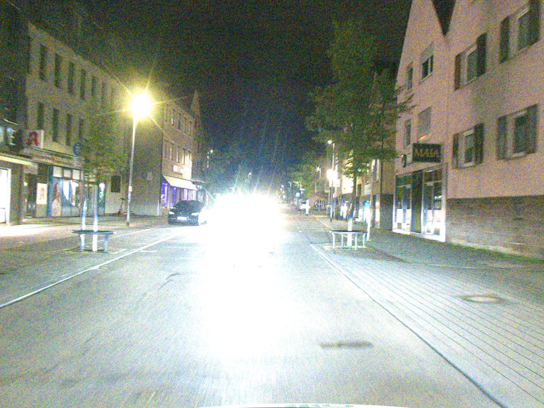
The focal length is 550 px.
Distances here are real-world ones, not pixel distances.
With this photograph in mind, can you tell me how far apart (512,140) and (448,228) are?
5613mm

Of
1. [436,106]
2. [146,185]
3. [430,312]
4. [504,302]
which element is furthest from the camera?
[146,185]

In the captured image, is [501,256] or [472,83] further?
[472,83]

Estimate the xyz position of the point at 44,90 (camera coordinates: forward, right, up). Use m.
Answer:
(30.14, -12.41, 5.92)

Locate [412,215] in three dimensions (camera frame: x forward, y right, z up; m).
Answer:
(26.88, 6.93, -0.52)

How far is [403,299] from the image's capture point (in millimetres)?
9034

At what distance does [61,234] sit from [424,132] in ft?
53.5

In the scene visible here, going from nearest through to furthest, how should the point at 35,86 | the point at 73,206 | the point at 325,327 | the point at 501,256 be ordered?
the point at 325,327 < the point at 501,256 < the point at 35,86 < the point at 73,206

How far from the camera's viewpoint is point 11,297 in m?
8.53

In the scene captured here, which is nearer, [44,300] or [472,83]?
[44,300]

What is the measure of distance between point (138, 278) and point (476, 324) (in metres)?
6.68

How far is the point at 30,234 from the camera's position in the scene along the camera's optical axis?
21039 millimetres

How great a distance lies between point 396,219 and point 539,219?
15540 mm

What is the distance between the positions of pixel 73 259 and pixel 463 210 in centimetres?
1322

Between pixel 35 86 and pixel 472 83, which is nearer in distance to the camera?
pixel 472 83

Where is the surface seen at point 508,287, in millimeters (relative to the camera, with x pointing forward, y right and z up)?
(9922, 4297, -1450)

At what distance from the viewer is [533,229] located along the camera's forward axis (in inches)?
574

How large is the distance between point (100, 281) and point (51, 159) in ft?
73.9

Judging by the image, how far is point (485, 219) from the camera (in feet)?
58.2

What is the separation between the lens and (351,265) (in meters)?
13.8

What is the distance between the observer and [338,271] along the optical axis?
12.9m

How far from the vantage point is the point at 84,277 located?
11.1m

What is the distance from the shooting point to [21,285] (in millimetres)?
9659
